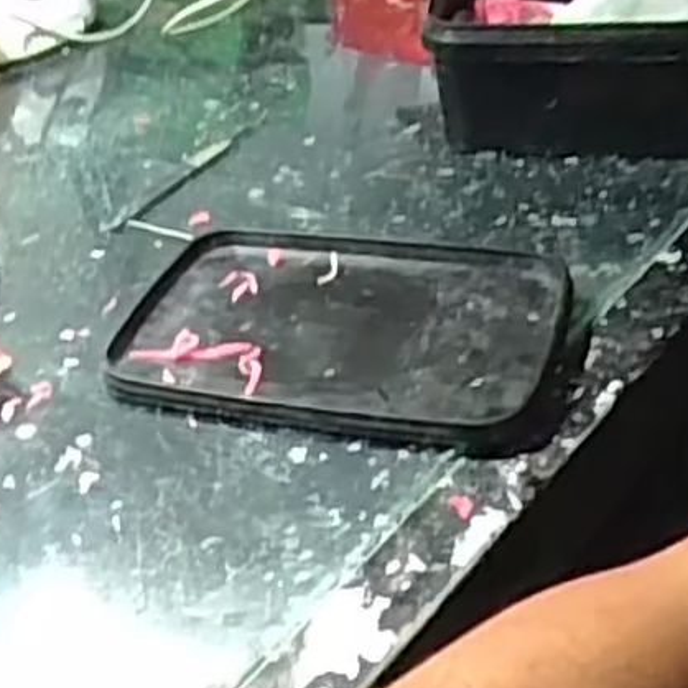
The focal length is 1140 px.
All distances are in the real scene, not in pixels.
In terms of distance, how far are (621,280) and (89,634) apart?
0.262 m

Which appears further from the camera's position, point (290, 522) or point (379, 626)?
point (290, 522)

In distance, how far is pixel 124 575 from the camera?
1.263 ft

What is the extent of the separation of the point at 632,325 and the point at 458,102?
0.516 feet

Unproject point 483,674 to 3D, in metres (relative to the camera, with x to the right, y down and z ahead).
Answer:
(0.035, 0.084, 0.289)

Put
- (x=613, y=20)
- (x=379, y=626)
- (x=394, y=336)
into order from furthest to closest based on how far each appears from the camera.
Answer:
(x=613, y=20)
(x=394, y=336)
(x=379, y=626)

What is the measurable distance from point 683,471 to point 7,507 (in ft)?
1.088

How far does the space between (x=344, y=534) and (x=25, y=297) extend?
22.3 cm

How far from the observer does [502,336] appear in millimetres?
460

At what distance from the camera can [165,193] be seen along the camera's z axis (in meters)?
0.594

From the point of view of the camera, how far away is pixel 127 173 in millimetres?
622

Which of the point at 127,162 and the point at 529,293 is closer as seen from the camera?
the point at 529,293

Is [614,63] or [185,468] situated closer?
[185,468]

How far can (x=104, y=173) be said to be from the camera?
24.65 inches

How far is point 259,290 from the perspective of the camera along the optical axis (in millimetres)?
505

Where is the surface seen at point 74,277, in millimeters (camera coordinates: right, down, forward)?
(-128, -32, 541)

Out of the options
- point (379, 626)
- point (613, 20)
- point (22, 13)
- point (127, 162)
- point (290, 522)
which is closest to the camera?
point (379, 626)

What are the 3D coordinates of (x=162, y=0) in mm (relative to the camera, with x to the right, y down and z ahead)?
(-143, -271, 895)

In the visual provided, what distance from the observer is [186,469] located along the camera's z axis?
0.423 metres

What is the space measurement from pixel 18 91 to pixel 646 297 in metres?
0.473

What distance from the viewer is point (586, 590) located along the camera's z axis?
1.018 ft

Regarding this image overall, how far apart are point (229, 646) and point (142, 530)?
0.065m

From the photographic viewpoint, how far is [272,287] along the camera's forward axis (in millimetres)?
506
